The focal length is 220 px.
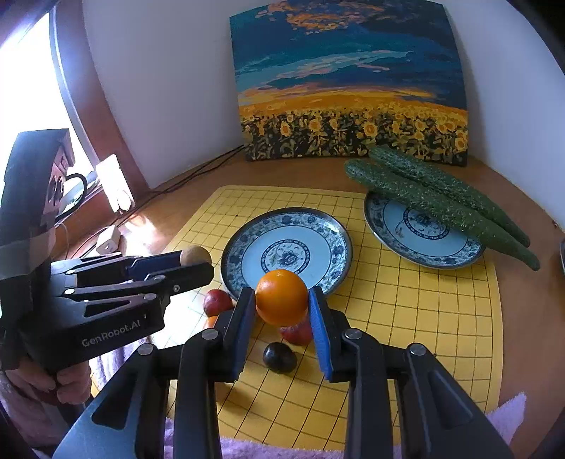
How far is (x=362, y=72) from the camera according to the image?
30.4cm

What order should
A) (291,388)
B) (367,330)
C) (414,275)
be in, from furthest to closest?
(414,275) → (367,330) → (291,388)

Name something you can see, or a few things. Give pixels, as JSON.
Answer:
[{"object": "window", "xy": [32, 81]}]

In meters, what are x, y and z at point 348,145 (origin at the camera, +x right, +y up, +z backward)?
(0.127, 0.179, -0.386)

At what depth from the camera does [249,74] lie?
369 mm

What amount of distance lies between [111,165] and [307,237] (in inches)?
20.56

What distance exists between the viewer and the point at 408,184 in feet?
0.730

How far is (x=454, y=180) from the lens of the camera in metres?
0.203

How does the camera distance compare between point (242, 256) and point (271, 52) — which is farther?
point (271, 52)

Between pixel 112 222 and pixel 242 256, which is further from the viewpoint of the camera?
pixel 112 222

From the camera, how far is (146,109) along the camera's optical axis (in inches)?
15.38

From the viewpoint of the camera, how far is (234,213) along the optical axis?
1.097 ft

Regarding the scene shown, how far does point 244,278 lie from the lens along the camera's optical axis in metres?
0.235

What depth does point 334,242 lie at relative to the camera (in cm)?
24.3

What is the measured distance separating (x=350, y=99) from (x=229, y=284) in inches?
15.03

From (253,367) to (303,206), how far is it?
221 mm

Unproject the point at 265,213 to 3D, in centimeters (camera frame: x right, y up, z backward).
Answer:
(-2.4, 3.2, -28.9)

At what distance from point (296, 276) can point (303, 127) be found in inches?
14.44
